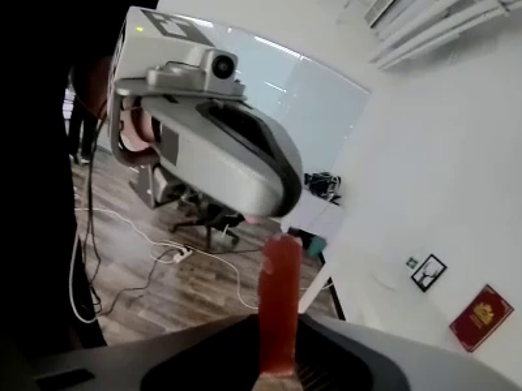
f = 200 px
**Question:** What is the depth value of the strip? (Unit: meters) Format: JSON
**Answer:** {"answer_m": 0.094}

**Question:** Estimate the strip's real width, not how big it looks in the image. (Unit: meters) Format: JSON
**Answer:** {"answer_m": 0.020}

